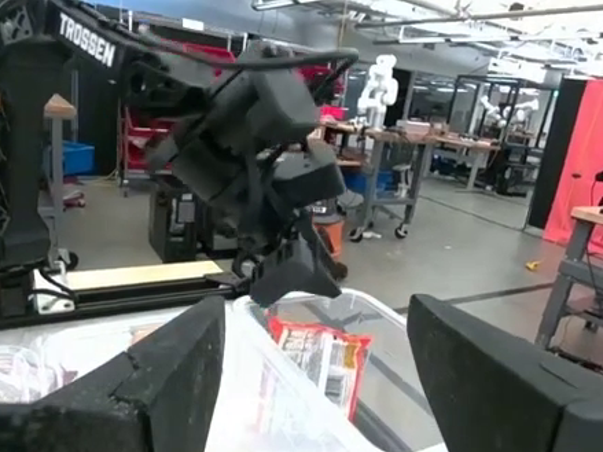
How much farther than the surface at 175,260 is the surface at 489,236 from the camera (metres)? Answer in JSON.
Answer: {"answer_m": 1.65}
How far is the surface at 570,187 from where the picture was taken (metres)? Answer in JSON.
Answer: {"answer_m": 4.52}
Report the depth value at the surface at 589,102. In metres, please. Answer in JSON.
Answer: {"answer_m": 4.35}
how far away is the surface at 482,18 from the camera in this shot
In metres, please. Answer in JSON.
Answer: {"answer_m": 5.34}
